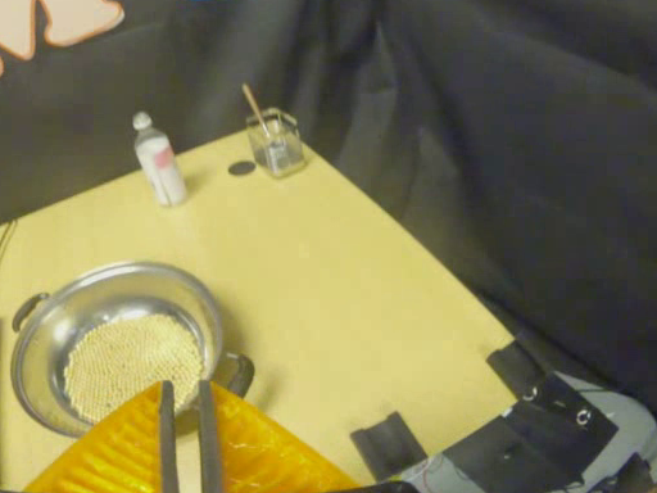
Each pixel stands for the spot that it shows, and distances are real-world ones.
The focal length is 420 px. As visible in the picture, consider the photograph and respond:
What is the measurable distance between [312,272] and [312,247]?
5.8 cm

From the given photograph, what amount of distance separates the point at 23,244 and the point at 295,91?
2.376 feet

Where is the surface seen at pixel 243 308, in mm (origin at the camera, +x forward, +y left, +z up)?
(532, 109, -93)

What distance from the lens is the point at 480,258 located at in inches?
44.55

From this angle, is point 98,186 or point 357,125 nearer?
point 98,186

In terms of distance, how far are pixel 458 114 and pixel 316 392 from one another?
77.2 centimetres

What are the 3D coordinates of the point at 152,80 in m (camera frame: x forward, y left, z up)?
(0.712, 0.333, 0.383)

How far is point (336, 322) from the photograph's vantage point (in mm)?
505

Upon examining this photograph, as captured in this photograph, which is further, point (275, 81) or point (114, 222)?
point (275, 81)

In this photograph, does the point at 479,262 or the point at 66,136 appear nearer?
the point at 66,136

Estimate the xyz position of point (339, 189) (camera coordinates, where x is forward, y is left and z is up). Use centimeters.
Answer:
(71.8, -2.2, 11.0)

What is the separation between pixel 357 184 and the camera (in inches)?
46.69

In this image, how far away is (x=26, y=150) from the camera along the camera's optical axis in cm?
65.8

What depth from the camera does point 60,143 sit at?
692 mm

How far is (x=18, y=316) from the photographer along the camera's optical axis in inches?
19.41

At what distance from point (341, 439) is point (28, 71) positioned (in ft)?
2.755

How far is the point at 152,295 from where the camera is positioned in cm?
51.2

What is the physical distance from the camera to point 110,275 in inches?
19.14

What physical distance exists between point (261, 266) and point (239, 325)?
4.58 inches

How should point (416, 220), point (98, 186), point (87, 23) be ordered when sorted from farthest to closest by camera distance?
point (416, 220), point (98, 186), point (87, 23)

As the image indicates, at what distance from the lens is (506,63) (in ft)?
2.330

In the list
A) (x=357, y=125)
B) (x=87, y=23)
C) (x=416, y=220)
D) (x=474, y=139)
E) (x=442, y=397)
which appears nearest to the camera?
(x=442, y=397)

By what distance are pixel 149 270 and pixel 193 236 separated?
0.592 feet
